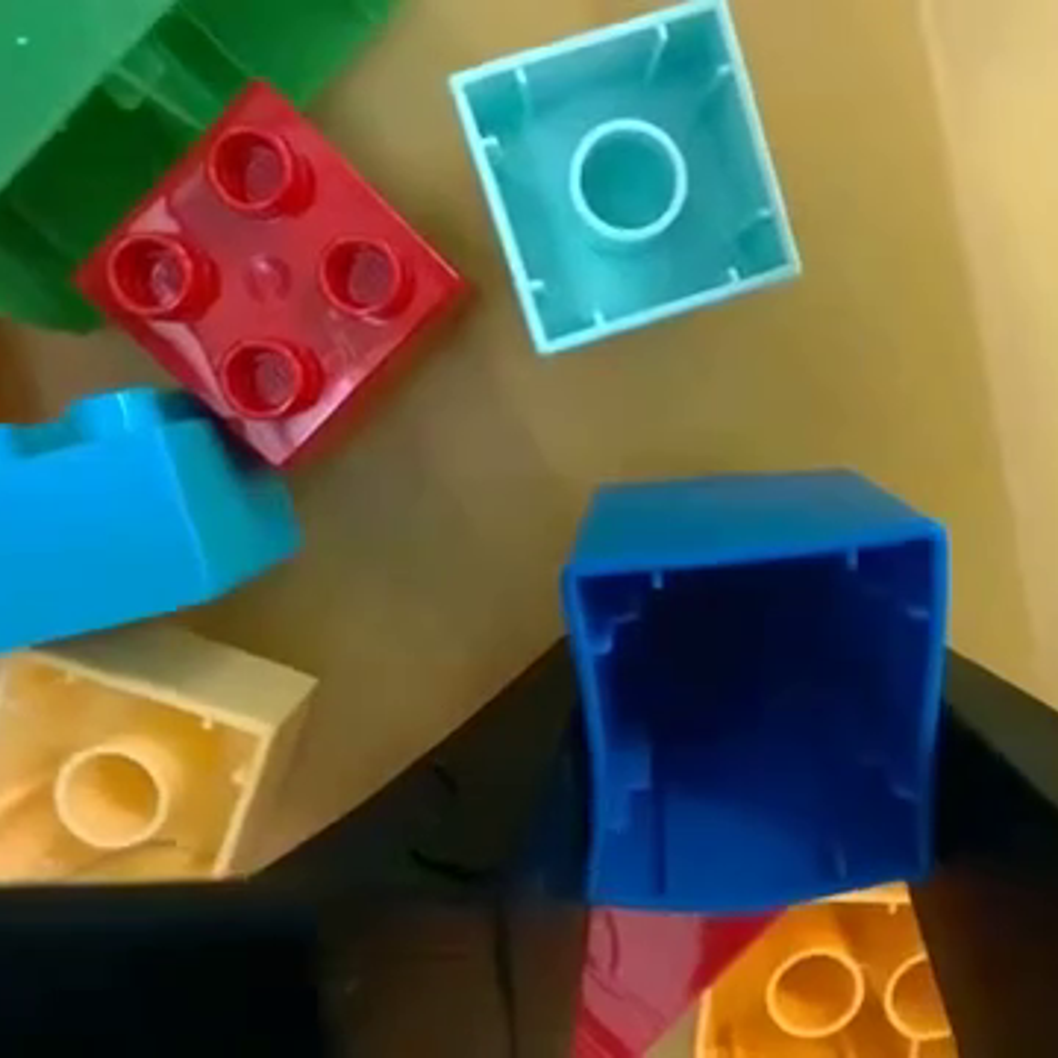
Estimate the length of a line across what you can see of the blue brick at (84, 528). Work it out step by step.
True size ≈ 2.3 cm
Opposite edges: (58, 421), (108, 623)
Size in the image = √((108 - 58)² + (623 - 421)²) = 208 px
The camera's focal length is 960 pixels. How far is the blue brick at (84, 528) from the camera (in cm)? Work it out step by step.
Distance = focal length · true size / size in the image = 960 · 2.3 / 208 = 10.6 cm
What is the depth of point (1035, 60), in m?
0.133
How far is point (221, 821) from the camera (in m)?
0.116
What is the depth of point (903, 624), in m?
0.084
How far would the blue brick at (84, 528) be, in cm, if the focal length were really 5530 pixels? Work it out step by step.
Distance = focal length · true size / size in the image = 5530 · 2.3 / 208 = 61.1 cm
